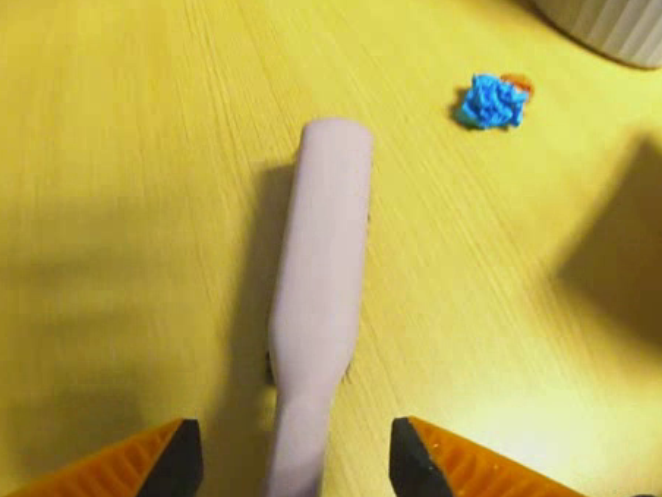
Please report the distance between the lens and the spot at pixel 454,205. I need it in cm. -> Approximately 26.9 cm.
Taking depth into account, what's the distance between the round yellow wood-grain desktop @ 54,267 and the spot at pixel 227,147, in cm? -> Approximately 13.0 cm.
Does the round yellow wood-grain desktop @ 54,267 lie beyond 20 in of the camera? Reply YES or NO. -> NO.
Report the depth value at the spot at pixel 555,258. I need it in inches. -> Approximately 10.2 in.
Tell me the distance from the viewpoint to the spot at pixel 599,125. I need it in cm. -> Approximately 31.7 cm.
